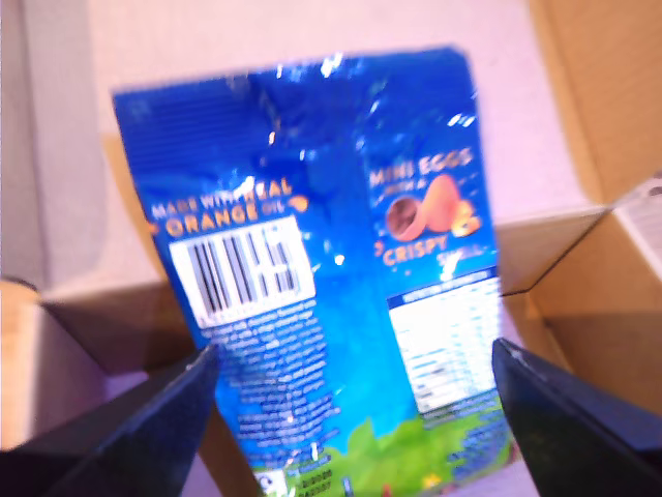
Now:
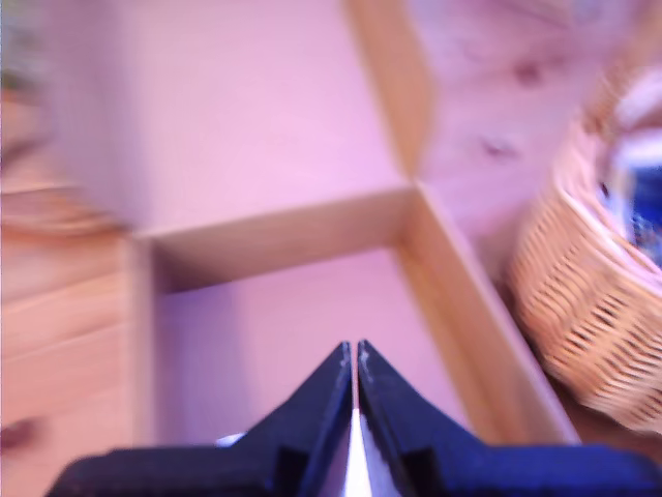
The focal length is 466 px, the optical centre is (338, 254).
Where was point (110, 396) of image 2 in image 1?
out of view
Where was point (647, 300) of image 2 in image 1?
out of view
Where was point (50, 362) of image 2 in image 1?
out of view
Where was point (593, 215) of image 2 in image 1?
out of view
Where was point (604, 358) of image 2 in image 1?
out of view
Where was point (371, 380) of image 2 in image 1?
on the gripper
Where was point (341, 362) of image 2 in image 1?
on the gripper
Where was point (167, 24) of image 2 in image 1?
out of view
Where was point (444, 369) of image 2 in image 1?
out of view
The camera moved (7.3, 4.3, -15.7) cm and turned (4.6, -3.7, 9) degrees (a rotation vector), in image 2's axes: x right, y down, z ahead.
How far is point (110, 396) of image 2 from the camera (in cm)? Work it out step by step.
Match in image 1: out of view, so can't triangulate
Depth by eye ≈ 28.9 cm
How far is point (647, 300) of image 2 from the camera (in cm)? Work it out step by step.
Match in image 1: out of view, so can't triangulate
Depth by eye ≈ 19.2 cm
